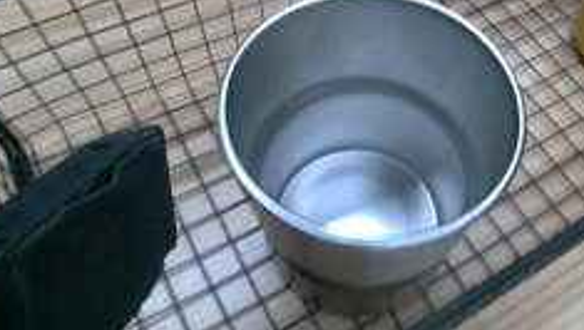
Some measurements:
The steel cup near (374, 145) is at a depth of 21.7 cm.
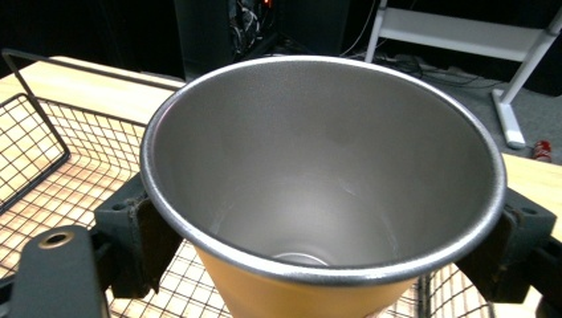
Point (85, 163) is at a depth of 30.2 cm.
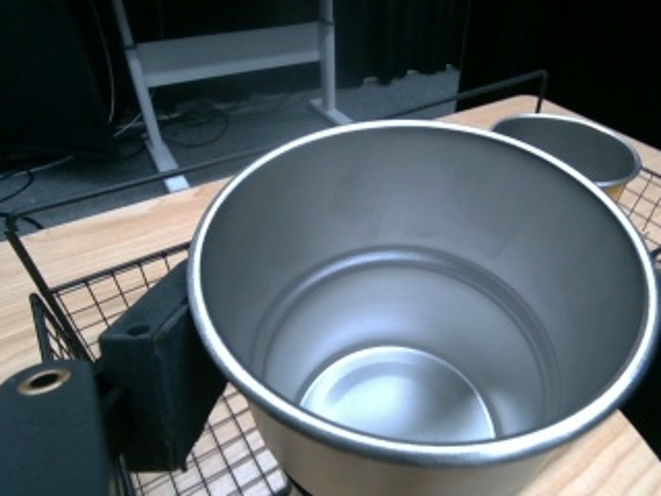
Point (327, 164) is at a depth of 9.3 cm.
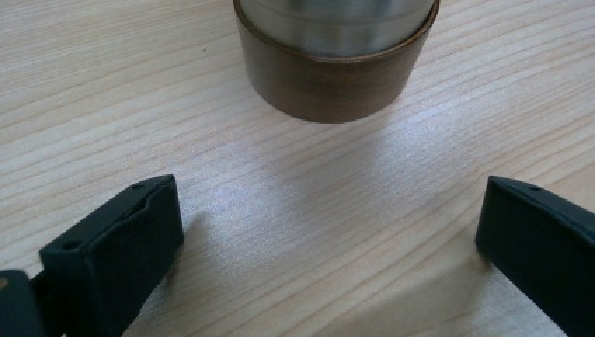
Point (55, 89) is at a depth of 12.5 cm.
